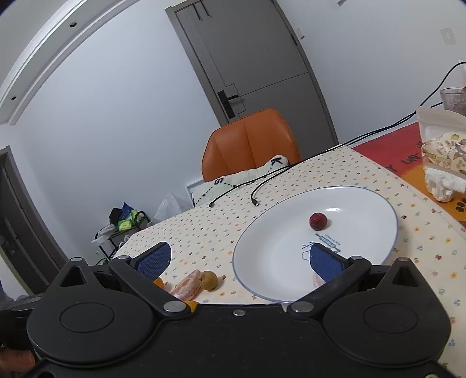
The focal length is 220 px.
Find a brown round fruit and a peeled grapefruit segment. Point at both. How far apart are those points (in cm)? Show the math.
Brown round fruit: pixel (209, 280), depth ≈ 27.5 cm
Peeled grapefruit segment: pixel (188, 286), depth ≈ 27.6 cm
Gap in the image plane ≈ 3.3 cm
Depth gap = 27.6 − 27.5 = 0.1 cm
Total distance = √(gap in the image plane² + depth gap²) = √(3.3² + 0.1²) = 3.3 cm
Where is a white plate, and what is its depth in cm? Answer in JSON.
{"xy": [277, 247], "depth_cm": 29.6}
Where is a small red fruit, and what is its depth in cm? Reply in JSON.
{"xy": [317, 220], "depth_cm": 28.4}
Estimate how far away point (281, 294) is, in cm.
20.5
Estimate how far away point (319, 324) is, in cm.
4.8
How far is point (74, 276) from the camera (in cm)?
6.6
